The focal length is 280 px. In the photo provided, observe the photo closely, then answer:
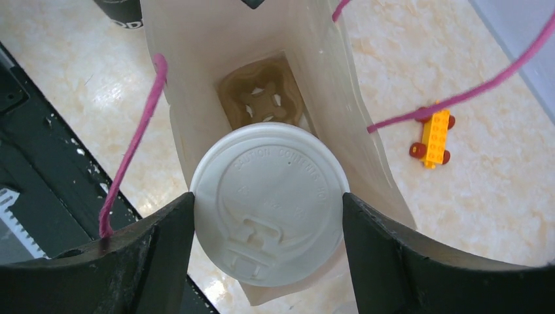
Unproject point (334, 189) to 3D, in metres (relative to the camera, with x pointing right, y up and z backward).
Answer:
(0.028, -0.015, -0.140)

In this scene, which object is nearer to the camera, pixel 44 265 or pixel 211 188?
pixel 44 265

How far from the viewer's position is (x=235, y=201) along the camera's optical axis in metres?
0.143

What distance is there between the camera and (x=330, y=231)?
0.466ft

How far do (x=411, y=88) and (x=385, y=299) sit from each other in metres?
0.494

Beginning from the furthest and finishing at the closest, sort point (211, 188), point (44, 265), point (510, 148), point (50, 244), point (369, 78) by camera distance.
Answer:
1. point (510, 148)
2. point (369, 78)
3. point (50, 244)
4. point (211, 188)
5. point (44, 265)

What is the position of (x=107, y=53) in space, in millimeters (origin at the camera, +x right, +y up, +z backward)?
(-252, 156, -414)

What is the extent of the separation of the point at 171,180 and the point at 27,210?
18.6cm

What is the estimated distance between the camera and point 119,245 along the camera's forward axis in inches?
3.09

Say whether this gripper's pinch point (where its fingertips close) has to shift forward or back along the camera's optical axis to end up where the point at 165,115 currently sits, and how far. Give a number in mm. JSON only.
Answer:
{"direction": "forward", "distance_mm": 274}

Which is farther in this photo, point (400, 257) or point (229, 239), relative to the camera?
point (229, 239)

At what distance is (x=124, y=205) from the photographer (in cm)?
40.1

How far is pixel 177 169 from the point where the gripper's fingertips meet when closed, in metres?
0.309

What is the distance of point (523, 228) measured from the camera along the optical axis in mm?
529

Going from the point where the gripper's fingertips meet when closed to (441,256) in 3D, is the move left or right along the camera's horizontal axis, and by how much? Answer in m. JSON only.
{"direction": "right", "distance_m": 0.046}

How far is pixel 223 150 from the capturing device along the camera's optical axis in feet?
0.456

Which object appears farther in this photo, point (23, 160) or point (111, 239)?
point (23, 160)

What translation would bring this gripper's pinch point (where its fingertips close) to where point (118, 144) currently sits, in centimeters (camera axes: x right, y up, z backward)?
(-22.6, 4.2, -25.8)

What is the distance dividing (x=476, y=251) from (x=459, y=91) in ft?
0.965

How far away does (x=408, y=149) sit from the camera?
49.5 centimetres

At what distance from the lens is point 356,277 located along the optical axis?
12.1cm

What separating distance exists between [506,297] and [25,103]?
525mm

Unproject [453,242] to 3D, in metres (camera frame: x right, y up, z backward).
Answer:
(0.311, -0.148, -0.497)

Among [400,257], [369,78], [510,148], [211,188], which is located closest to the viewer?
[400,257]

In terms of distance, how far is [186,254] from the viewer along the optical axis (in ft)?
0.403

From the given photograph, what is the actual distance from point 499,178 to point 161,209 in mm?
622

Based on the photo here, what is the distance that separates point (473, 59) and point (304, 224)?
58.1 centimetres
